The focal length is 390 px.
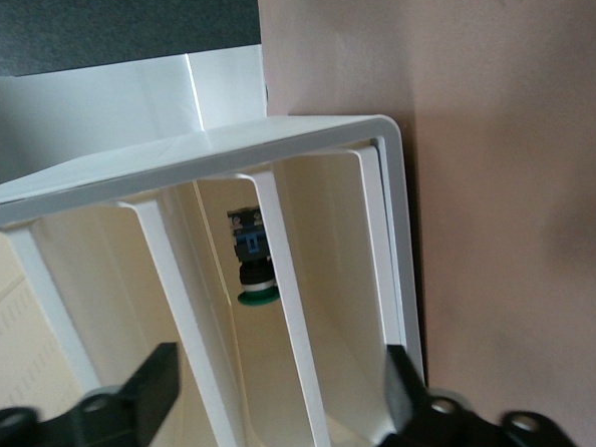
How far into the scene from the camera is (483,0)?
0.521 feet

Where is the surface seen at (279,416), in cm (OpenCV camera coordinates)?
(-1.7, 17.8, 35.9)

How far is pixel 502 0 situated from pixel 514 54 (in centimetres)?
2.2

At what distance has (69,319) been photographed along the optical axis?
224 mm

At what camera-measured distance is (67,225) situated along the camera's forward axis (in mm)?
248

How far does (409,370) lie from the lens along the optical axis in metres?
0.130

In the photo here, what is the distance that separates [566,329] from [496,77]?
108mm

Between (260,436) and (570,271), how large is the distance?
0.977ft

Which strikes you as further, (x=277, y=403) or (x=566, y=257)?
(x=277, y=403)

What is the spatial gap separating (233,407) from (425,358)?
5.93 inches

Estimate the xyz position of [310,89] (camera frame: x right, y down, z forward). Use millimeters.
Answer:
(14, -145, 420)

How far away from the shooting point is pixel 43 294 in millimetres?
216

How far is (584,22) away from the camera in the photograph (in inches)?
4.76

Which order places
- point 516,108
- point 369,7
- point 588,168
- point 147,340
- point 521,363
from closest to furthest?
point 588,168 < point 516,108 < point 521,363 < point 369,7 < point 147,340

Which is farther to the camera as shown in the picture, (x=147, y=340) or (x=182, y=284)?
(x=147, y=340)

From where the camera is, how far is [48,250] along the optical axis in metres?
0.218

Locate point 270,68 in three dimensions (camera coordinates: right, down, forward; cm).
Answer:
(-4.2, -23.5, 58.7)

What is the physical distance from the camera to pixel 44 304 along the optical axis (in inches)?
8.57

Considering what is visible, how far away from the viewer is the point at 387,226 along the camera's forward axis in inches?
10.22

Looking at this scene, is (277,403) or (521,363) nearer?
(521,363)

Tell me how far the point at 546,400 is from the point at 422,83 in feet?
0.558

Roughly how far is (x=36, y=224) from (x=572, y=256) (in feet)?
0.834

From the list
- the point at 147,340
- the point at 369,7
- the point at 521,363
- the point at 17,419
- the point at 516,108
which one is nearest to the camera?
the point at 17,419
